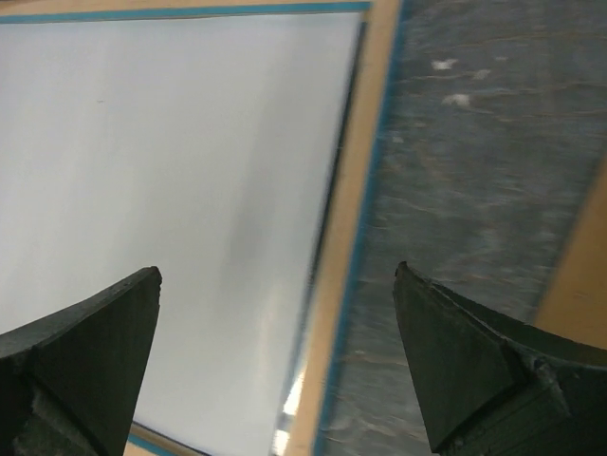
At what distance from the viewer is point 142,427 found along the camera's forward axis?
11.23 inches

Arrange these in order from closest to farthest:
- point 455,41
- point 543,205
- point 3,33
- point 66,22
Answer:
point 543,205
point 455,41
point 66,22
point 3,33

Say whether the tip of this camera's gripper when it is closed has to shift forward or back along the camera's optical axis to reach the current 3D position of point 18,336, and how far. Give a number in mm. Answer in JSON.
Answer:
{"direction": "back", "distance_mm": 68}

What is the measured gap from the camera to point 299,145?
0.894ft

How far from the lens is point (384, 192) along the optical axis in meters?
0.253

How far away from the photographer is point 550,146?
0.228m

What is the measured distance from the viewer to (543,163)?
22.8cm

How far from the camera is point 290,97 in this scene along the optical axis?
0.912ft

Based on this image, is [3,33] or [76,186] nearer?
[76,186]

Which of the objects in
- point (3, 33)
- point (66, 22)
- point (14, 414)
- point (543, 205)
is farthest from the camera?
point (3, 33)

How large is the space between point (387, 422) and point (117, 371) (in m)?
0.180

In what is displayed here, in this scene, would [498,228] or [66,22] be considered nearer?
[498,228]

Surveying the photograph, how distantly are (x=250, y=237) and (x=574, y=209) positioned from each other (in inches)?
7.34

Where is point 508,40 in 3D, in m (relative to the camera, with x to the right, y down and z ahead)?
(0.117, -0.107, 0.241)

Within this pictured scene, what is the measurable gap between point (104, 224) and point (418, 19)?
0.884 ft

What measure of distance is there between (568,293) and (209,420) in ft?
0.748

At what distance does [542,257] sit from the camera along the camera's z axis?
0.733 feet

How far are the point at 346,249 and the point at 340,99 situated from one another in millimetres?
99

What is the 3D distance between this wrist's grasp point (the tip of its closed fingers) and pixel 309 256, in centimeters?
11.3

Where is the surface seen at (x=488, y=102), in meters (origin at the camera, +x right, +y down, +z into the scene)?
(0.106, -0.072, 0.240)

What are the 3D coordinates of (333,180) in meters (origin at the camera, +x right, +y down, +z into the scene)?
(0.019, -0.030, 0.262)

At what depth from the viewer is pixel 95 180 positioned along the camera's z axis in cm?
32.7

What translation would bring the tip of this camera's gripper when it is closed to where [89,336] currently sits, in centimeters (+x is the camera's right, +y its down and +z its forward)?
(-3.9, 0.8, -5.9)

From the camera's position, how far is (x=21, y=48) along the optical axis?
1.226ft

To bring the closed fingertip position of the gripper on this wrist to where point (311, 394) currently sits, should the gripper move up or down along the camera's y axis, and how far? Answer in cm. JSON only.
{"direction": "down", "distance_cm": 8.0}

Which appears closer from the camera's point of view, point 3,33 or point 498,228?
point 498,228

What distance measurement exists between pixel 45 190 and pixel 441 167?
32.0 centimetres
